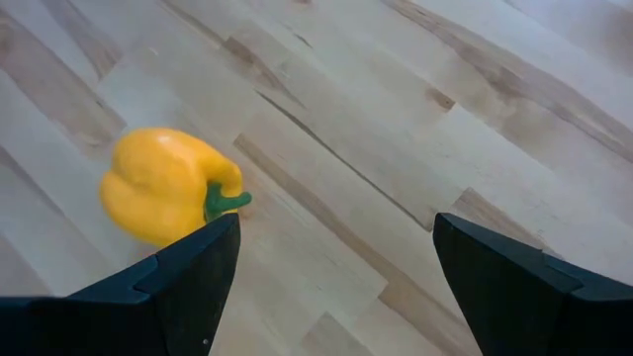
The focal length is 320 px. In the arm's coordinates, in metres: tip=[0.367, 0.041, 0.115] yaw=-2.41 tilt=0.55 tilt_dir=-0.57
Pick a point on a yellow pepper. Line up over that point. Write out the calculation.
Yellow pepper: at (172, 181)
Where the gripper would land: (357, 233)
Gap right in the picture ≈ -0.097 m
Gap up in the picture ≈ 0.028 m
Picture right, in the arm's axes = (cos(yaw), sin(yaw)) = (cos(-2.41), sin(-2.41)) = (-0.744, -0.668)
Picture up, in the arm's axes = (-sin(yaw), cos(yaw)) = (0.668, -0.744)
Move = gap right * picture right + gap up * picture up = -0.097 * (-0.744, -0.668) + 0.028 * (0.668, -0.744) = (0.091, 0.044) m
Goal = tip + move = (0.367, 0.041) + (0.091, 0.044) = (0.458, 0.085) m
Distance to move = sqrt(0.091^2 + 0.044^2) = 0.101 m
Lined up before the move (within 0.02 m)? 0.101 >= 0.02, so no
